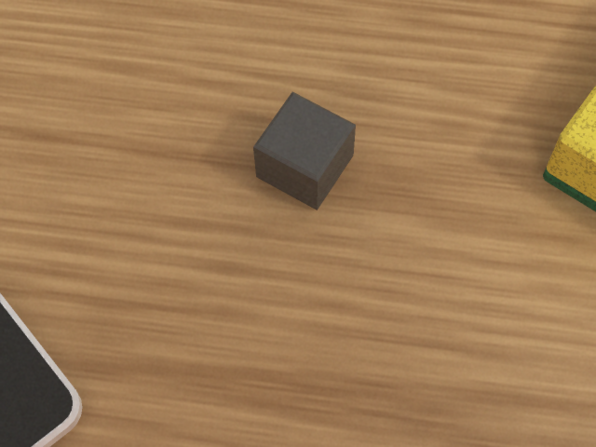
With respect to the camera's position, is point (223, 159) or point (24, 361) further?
point (223, 159)

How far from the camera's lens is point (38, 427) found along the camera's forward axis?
0.377 meters

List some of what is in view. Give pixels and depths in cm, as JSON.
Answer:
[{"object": "block", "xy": [304, 150], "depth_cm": 39.8}]

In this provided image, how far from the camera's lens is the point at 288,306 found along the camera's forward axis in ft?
1.321

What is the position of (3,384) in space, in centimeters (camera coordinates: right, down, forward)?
(-10.3, 5.6, 38.4)

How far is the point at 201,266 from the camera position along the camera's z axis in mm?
410

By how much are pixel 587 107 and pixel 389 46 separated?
0.090 metres

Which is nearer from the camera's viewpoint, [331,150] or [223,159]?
[331,150]

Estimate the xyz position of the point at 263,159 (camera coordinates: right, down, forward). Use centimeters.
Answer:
(-1.3, -2.3, 40.5)

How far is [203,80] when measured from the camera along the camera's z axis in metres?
0.443

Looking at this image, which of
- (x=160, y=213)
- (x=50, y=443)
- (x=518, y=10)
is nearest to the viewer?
(x=50, y=443)

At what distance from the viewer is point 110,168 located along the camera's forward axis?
16.80 inches

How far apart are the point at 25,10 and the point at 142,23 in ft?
0.162

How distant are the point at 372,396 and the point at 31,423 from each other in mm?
119

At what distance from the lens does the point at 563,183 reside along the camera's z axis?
1.364ft

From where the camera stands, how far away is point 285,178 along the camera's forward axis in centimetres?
40.8

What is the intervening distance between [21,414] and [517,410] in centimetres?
17.2

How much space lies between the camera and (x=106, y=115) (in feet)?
1.431
